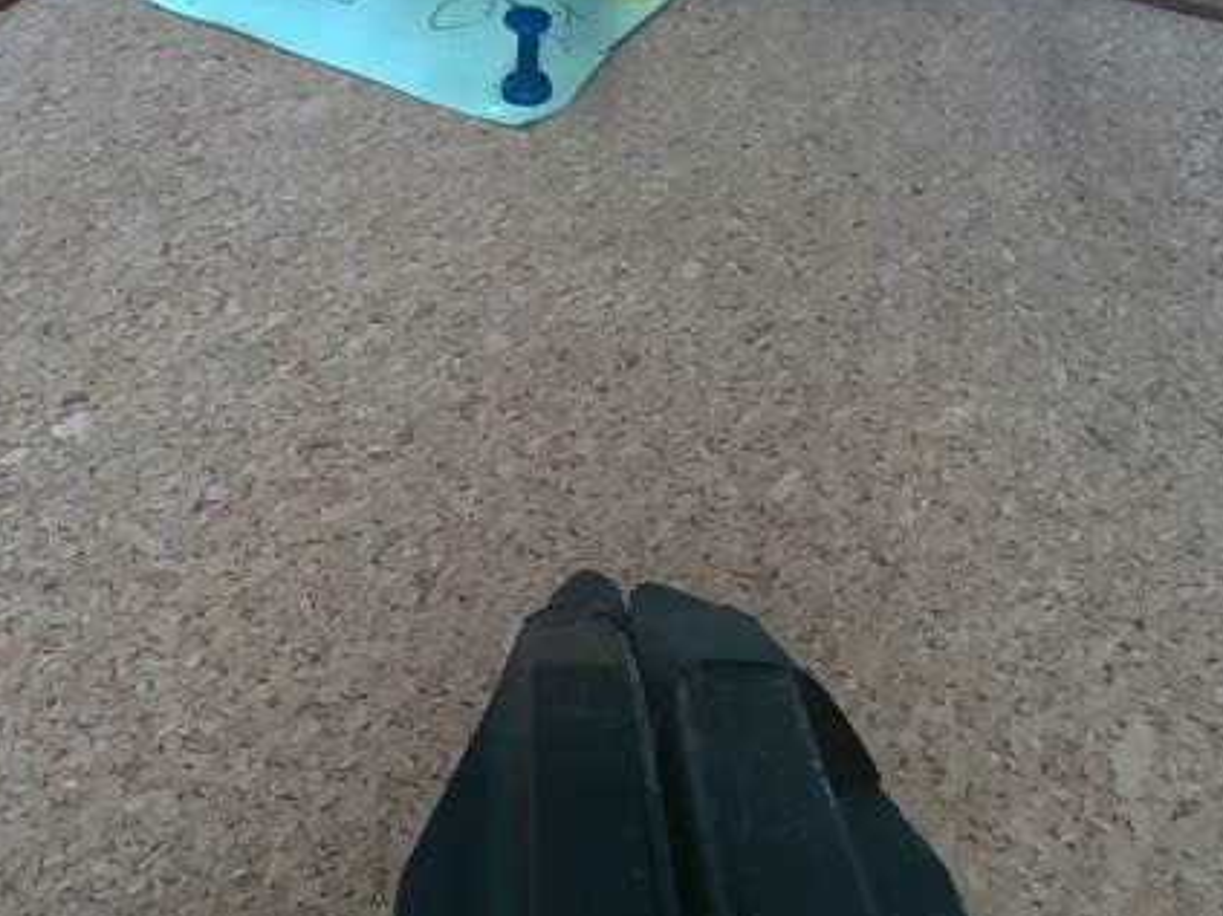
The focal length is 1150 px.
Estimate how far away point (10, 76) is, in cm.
17.2
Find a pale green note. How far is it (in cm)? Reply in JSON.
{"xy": [414, 15], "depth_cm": 18.3}
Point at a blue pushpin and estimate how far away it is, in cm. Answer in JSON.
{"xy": [524, 65], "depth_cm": 16.3}
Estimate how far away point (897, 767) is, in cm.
10.0
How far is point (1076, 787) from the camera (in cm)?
9.9
